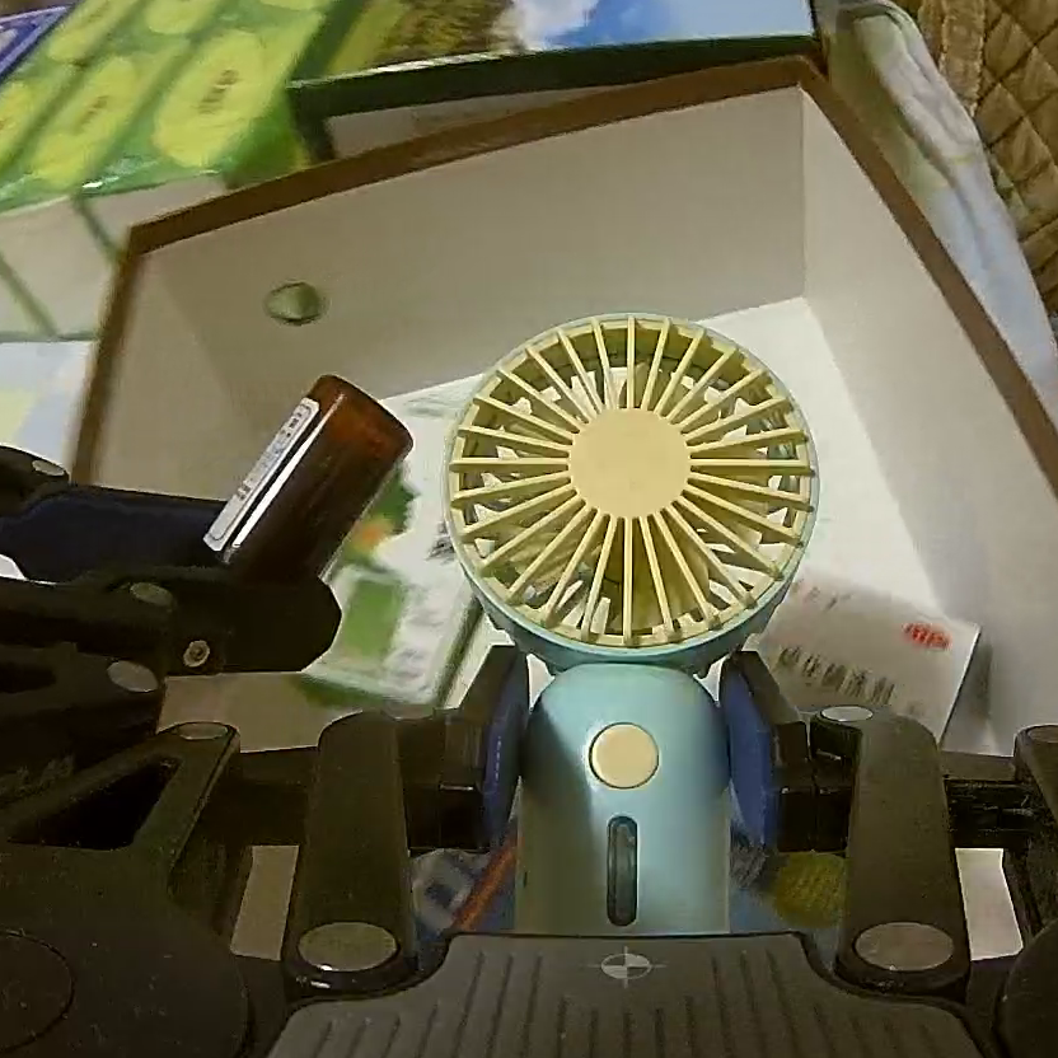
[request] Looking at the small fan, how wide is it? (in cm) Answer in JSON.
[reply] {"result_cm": 5.4}
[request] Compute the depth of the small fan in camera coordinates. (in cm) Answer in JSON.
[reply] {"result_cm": 13.9}
